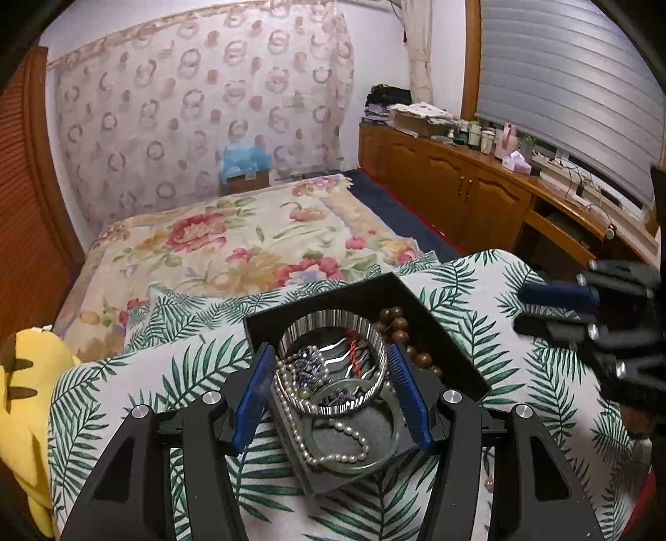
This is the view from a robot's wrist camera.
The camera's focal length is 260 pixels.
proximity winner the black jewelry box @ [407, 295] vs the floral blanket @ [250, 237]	the black jewelry box
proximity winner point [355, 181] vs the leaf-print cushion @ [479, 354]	the leaf-print cushion @ [479, 354]
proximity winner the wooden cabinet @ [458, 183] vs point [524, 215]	point [524, 215]
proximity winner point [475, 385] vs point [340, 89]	point [475, 385]
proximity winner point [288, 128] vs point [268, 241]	point [268, 241]
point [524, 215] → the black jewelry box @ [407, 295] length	46.2 inches
